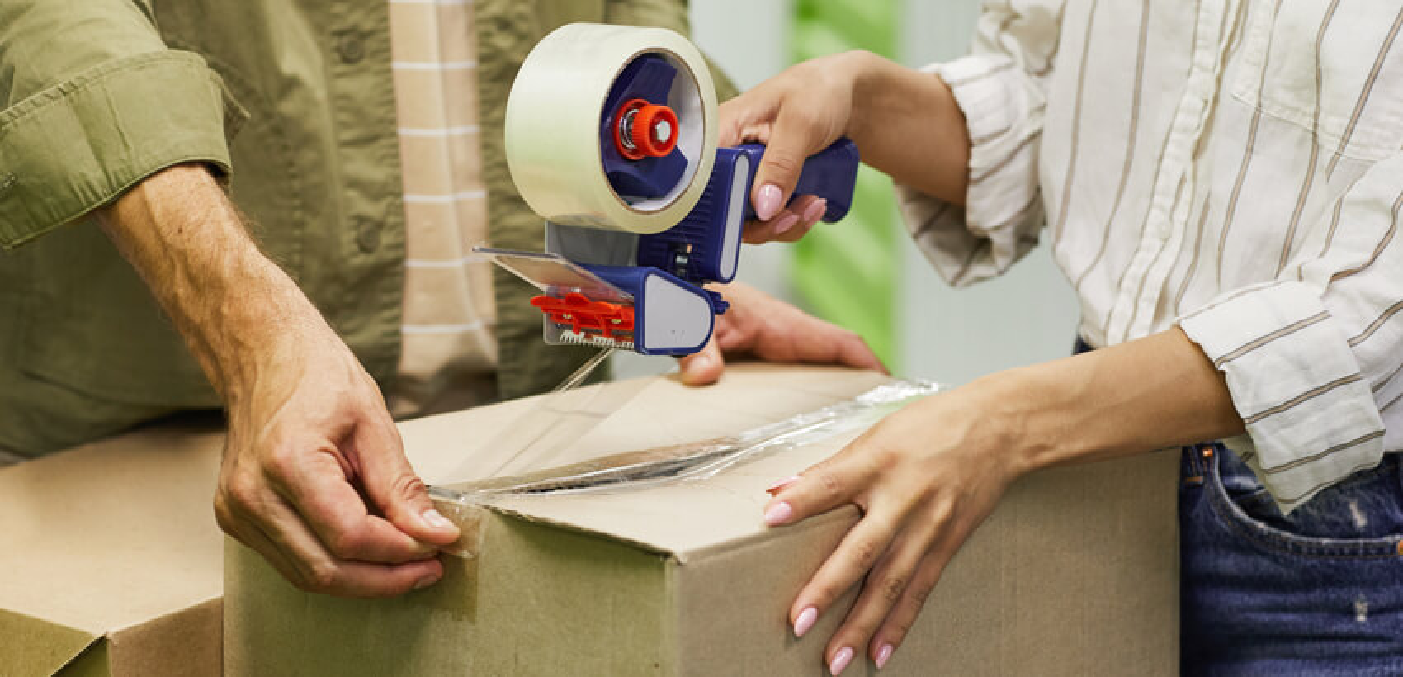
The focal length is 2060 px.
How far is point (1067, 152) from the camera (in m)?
1.41
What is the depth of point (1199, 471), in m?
1.28
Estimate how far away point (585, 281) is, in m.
1.13
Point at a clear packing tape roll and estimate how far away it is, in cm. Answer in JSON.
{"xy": [581, 119], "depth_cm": 106.6}
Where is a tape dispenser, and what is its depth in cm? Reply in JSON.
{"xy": [634, 189], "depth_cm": 110.9}
